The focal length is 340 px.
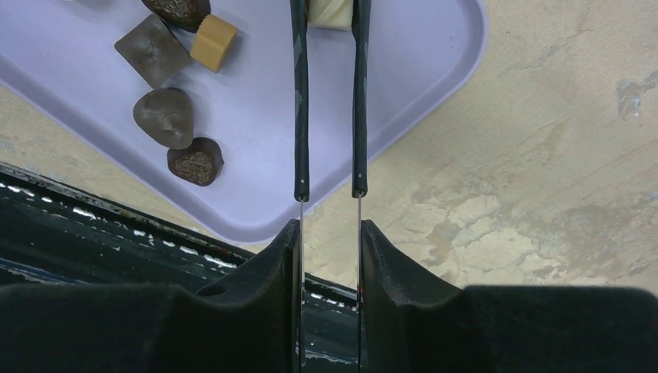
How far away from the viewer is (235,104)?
0.672 ft

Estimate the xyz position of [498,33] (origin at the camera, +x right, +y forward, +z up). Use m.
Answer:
(0.103, 0.211, 0.100)

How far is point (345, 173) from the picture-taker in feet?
0.76

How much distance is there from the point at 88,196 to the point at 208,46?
0.14m

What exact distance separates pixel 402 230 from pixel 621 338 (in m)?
0.25

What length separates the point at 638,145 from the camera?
0.27 meters

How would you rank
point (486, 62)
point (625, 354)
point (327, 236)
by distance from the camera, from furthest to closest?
point (327, 236) > point (486, 62) > point (625, 354)

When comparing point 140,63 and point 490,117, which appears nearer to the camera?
point 140,63

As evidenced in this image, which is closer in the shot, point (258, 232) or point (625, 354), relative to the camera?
point (625, 354)

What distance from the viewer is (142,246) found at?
0.793ft

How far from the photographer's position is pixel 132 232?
236 millimetres

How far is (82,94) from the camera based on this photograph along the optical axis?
18.9 cm

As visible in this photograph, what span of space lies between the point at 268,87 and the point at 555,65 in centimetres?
19.3

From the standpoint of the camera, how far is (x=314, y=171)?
0.766 ft

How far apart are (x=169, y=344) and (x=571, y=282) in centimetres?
40.9

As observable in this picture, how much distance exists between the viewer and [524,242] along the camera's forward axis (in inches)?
11.96

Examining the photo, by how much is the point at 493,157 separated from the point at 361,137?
0.16m

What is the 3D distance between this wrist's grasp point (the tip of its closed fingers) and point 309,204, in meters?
0.09

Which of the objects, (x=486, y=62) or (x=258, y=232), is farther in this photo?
(x=258, y=232)

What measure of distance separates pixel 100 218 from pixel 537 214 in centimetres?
34.0

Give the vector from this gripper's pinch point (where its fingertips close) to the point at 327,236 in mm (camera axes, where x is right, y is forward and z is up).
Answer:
(-5, 117, -20)

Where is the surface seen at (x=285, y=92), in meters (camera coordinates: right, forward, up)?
(-0.030, 0.206, 0.061)

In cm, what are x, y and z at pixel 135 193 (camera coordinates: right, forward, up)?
(-13.4, 22.5, -0.1)

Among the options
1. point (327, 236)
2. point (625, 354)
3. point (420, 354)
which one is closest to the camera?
point (625, 354)

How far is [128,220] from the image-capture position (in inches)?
9.16

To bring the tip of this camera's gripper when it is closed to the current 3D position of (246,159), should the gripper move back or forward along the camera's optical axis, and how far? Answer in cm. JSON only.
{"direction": "forward", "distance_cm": 7.3}

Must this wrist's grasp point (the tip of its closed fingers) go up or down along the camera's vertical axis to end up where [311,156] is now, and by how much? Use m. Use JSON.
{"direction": "up", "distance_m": 0.039}
